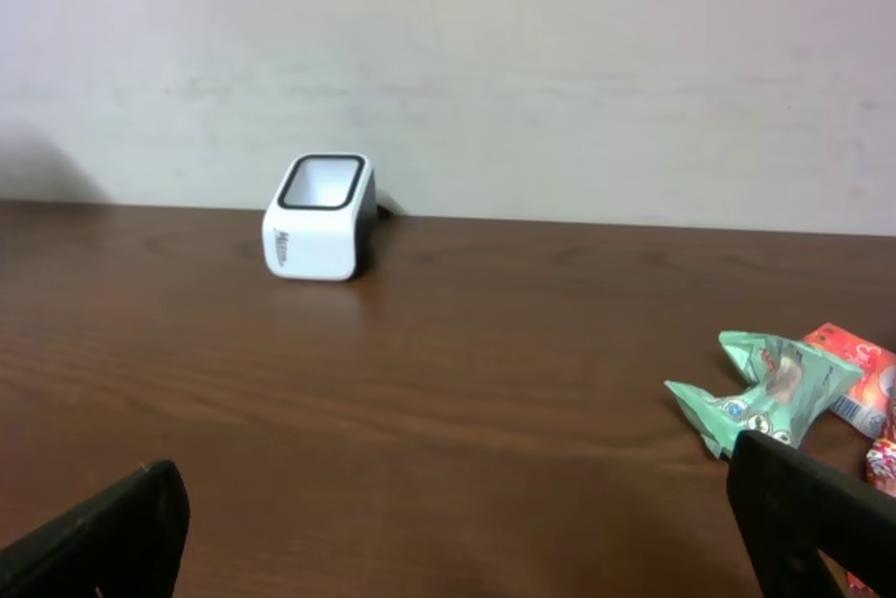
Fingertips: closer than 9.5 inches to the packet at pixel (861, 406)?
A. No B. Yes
A.
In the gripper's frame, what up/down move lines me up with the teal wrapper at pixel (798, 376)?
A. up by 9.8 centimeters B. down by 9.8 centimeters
B.
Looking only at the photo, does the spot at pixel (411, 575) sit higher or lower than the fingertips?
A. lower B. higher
A.
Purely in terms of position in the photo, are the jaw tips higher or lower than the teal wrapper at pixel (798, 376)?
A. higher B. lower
B.
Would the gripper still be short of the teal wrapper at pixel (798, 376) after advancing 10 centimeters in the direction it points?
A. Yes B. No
A.
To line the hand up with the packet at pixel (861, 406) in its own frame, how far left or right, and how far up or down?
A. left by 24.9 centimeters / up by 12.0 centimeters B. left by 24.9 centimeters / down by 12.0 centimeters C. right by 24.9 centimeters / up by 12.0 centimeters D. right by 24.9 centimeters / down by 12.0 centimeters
D.
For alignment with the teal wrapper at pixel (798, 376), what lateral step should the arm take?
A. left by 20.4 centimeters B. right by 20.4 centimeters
B.
